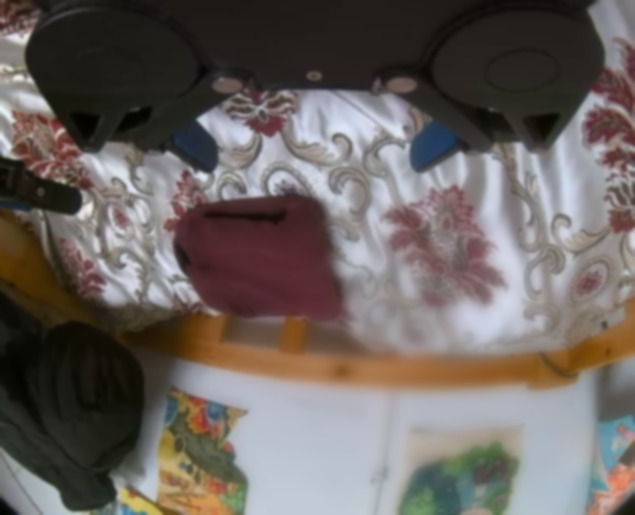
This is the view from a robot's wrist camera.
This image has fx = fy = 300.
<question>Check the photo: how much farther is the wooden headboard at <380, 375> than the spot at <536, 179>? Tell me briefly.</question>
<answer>The gap is 30.3 centimetres.</answer>
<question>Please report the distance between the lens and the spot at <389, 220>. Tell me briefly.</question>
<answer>I'd estimate 35.8 centimetres.</answer>
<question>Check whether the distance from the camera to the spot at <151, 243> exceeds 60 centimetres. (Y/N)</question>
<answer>N</answer>
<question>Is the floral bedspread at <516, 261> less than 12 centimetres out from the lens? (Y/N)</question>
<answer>N</answer>
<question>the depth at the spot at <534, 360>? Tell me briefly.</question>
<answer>41.9 centimetres, roughly.</answer>
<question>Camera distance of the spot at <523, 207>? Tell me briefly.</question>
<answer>The depth is 22.1 centimetres.</answer>
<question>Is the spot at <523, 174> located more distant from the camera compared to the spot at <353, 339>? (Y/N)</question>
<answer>N</answer>
